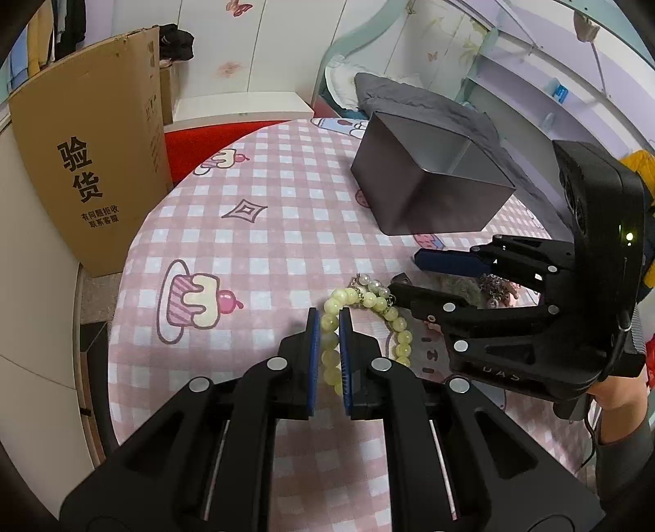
Prompt: I'd like the distance from the camera to the spot at pixel column 221, row 187. Use cm. No need to be exact. Reply in plain English.
Response: That's 19 centimetres.

Prompt: does the spot at pixel column 148, row 156 sit closer to the lens than the spot at pixel column 324, row 332 does
Response: no

Prompt: What is the distance between the camera and the spot at pixel column 444, row 79 (cm)? No need to be exact. Reply in plain English.
Response: Depth: 135 centimetres.

Prompt: I'd like the distance from the camera to the spot at pixel column 308, row 463. Use cm. No need to be exact. Reply in plain English.
Response: Approximately 9 centimetres.

Prompt: What's the depth of the spot at pixel column 438, row 253 in this frame (cm)? No need to be exact. Reply in plain English.
Response: Looks like 17 centimetres.

